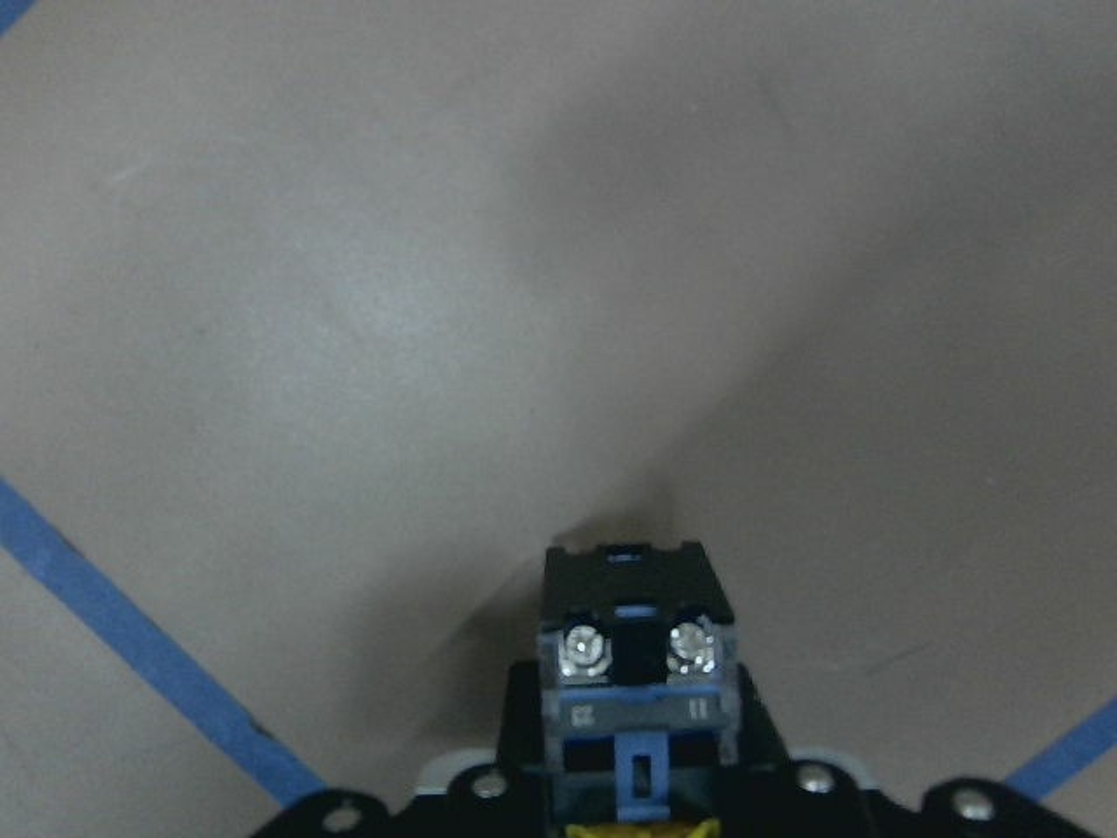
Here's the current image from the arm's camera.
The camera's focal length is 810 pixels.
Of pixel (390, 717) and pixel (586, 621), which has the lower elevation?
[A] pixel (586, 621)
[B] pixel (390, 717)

[B]

